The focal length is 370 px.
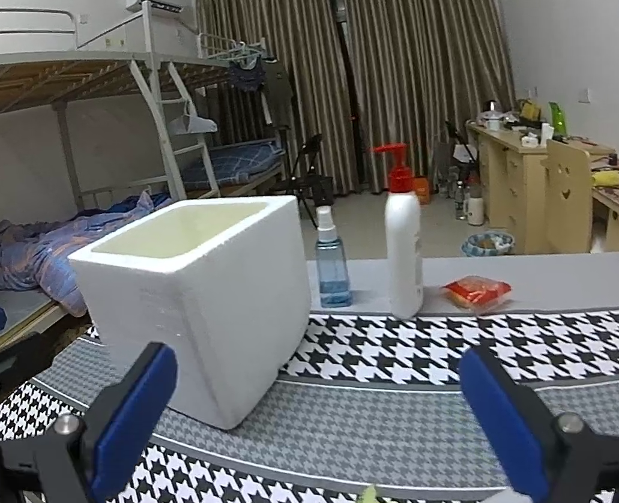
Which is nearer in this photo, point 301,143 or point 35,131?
point 35,131

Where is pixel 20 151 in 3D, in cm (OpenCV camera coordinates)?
(-193.3, -65.0, 182.2)

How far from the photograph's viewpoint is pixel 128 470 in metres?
0.072

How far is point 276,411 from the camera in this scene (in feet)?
1.024

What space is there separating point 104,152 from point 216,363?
9.723 feet

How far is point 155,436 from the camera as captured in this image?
0.289 meters

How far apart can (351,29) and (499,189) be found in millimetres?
2253

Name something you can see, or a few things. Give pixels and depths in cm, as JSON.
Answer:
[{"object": "table", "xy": [376, 406], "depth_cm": 30.1}]

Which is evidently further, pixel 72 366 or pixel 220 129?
pixel 220 129

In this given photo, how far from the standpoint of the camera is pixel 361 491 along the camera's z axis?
220 mm

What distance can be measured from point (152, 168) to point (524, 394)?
139.49 inches

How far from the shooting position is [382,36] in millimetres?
3216

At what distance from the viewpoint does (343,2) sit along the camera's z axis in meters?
3.285

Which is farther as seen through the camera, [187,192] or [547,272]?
[187,192]

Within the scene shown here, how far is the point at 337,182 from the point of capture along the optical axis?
12.975 feet

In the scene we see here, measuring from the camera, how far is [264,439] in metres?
0.281

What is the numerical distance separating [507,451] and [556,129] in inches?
106.31

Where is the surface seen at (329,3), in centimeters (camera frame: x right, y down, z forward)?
(19.6, -259.2, 322.8)
